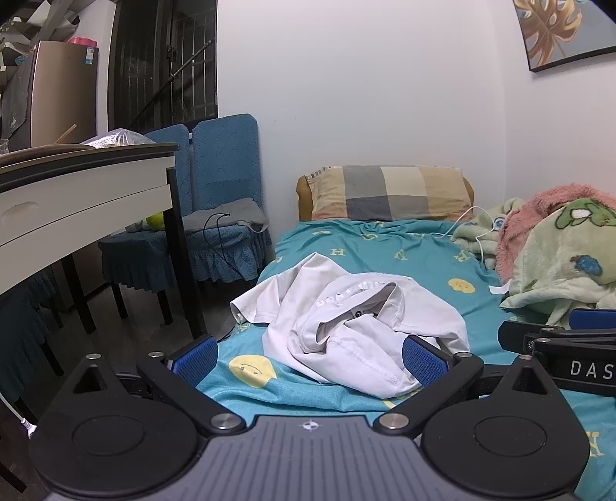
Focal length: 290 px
Operator: I'd like the distance from the camera to the spot at (367, 395). Round it. Answer in a sentence.
Robot: In this image, the depth of the spot at (367, 395) is roughly 31 centimetres.
Operator: Estimate the true distance between the spot at (300, 231) and the spot at (367, 395). Round it. Answer in a sentence.
Robot: Taking depth into account, the spot at (300, 231) and the spot at (367, 395) are 80 centimetres apart.
Operator: Say which is more distant from the camera: the spot at (118, 253) or the spot at (91, 297). Answer in a sentence.
Robot: For the spot at (118, 253) versus the spot at (91, 297), the deeper object is the spot at (91, 297).
